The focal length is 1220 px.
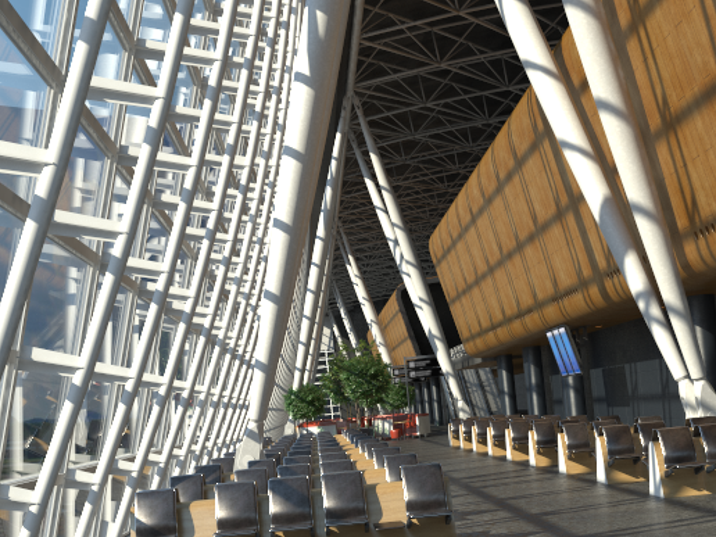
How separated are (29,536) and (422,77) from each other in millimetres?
53033

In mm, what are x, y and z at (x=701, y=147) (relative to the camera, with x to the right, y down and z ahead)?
(4933, -1714, 17910)

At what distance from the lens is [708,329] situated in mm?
23386

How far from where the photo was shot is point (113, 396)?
48.8 ft

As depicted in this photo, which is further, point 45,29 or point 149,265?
point 149,265

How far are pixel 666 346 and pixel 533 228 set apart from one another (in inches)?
361

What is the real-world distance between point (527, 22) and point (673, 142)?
5138 mm

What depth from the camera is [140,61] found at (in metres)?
13.2

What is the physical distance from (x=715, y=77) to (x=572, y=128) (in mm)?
5795

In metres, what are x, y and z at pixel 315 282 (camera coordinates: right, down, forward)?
(-1.79, 0.61, 51.87)

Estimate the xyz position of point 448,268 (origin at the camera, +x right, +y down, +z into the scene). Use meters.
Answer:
(3.38, 0.03, 45.84)

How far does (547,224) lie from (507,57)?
3195 cm

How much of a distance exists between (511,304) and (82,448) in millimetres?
24023

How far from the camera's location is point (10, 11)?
8.22 metres

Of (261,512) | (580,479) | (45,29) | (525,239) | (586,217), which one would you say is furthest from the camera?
(525,239)

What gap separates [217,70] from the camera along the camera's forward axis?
12.7 meters

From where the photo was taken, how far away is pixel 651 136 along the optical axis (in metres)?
19.8

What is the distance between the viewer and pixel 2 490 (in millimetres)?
9545

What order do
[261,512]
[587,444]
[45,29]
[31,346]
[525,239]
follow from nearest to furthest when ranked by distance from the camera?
[45,29], [31,346], [261,512], [587,444], [525,239]

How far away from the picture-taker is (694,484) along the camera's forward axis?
15.4m

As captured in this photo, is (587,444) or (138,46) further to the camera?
(587,444)

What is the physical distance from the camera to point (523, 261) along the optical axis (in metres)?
32.4

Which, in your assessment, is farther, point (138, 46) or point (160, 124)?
point (138, 46)
